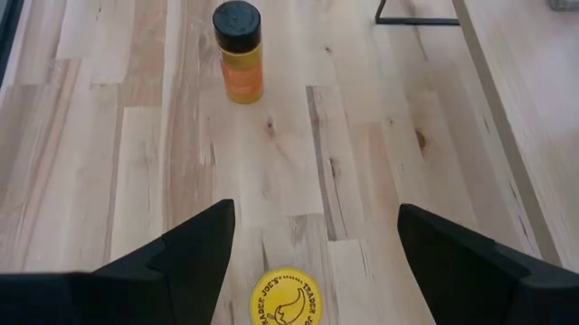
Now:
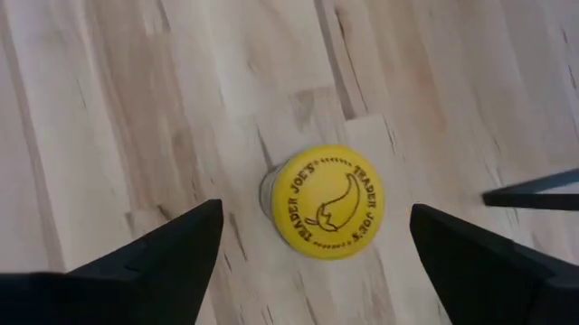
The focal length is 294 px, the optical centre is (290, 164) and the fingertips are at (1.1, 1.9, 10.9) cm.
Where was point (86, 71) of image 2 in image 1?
[155, 185]
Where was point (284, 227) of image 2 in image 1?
[254, 317]
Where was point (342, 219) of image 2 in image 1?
[291, 318]
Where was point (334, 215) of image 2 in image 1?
[286, 314]
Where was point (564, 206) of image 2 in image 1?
out of view
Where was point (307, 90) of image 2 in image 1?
[302, 215]
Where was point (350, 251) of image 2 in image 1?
out of view
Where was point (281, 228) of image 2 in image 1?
[252, 318]
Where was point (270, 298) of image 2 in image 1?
out of view
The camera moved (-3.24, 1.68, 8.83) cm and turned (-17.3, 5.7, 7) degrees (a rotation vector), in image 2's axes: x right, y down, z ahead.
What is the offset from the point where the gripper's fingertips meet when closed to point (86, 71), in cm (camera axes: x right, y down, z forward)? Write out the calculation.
Same point in image 1: (155, 185)
Lens distortion: small
With the camera's turn undone = (155, 185) rotated by (17.3, -5.7, -7) degrees = (113, 114)
Shift in y = 114 − 71 = 43 px
Pixels from centre = 114 − 164 = -50 px
Depth = (focal length × move down − pixels from centre × move ahead) / shift = (294 × 1.68 − (-50) × 8.83) / 43 = (493.92 − (-441.5)) / 43 = 935.42 / 43 = 21.8 cm
Right of the camera ≈ -15.4 cm
Down from the camera ≈ -7.0 cm
Offset = (right, down, depth) − fingertips = (-15.4, -7.0, 21.8) − (1.1, 1.9, 10.9) = (-16.5, -8.9, 10.9) cm
Between the fingers? no
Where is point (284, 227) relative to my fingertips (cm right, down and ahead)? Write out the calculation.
Same point in image 1: (254, 317)
Lens distortion: small
With the camera's turn undone = (254, 317) rotated by (17.3, -5.7, -7) degrees = (241, 223)
Shift in x = 241 − 284 = -43 px
Pixels from centre = 241 − 290 = -49 px
Depth = (focal length × move right − pixels from centre × move ahead) / shift = (294 × (-3.24) − (-49) × 8.83) / (-43) = (-952.56 − (-432.67)) / (-43) = -519.89 / (-43) = 12.1 cm
Right of the camera = (x − centre x) × depth / focal length = (284 − 290) × 12.1 / 294 = -0.2 cm
Down from the camera = (y − centre y) × depth / focal length = (227 − 164) × 12.1 / 294 = 2.6 cm
Offset = (right, down, depth) − fingertips = (-0.2, 2.6, 12.1) − (1.1, 1.9, 10.9) = (-1.3, 0.7, 1.2) cm
Between the fingers? maybe
